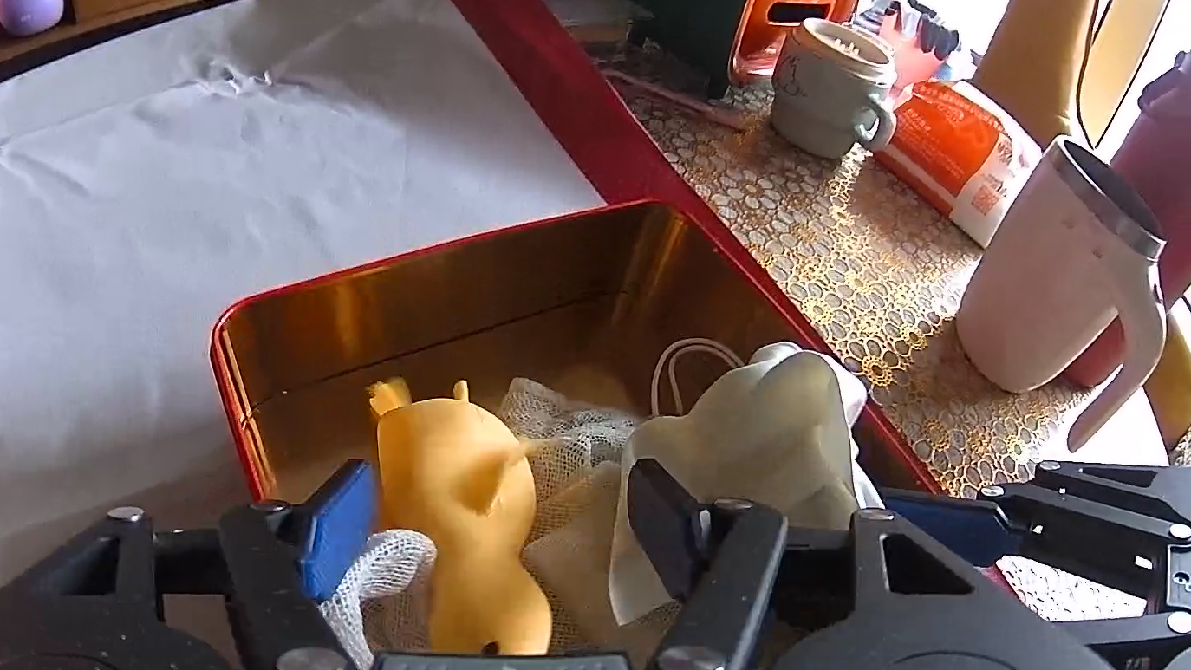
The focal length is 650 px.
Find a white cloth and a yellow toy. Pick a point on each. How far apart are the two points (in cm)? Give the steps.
White cloth: at (15, 380), depth: about 21.5 cm
Yellow toy: at (453, 469), depth: about 16.7 cm
Offset across the image: about 19.2 cm
Depth offset = 21.5 - 16.7 = 4.8 cm
Total distance = sqrt(offset across the image^2 + depth offset^2) = sqrt(19.2^2 + 4.8^2) = 19.8 cm
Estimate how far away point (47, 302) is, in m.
0.244
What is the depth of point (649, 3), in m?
0.431
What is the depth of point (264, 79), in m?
0.382
